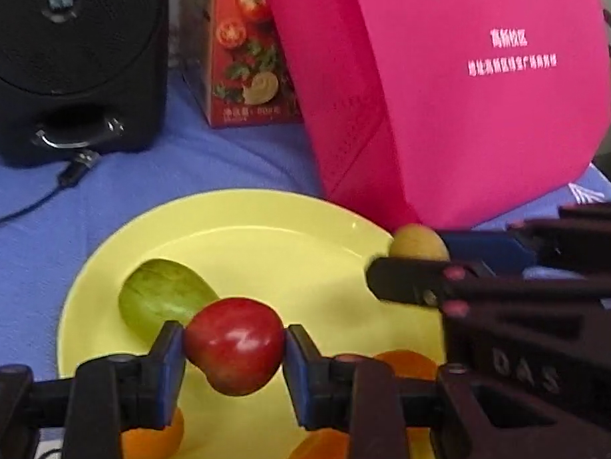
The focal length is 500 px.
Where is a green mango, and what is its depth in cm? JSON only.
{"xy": [161, 291], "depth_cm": 20.3}
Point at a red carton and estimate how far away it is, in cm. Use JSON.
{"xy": [239, 80], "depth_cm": 33.6}
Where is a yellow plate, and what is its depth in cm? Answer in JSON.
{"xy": [290, 252], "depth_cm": 26.9}
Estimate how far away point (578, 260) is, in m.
0.15
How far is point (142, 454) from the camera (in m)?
0.16
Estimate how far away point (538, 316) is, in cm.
10.6
